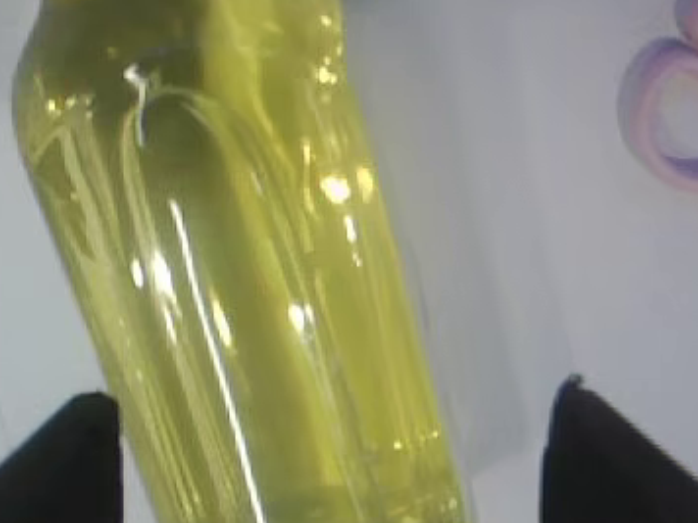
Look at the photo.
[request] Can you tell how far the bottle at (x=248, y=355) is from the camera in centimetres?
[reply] 17.0 cm
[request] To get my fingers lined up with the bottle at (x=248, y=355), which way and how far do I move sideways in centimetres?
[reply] 1.5 cm left
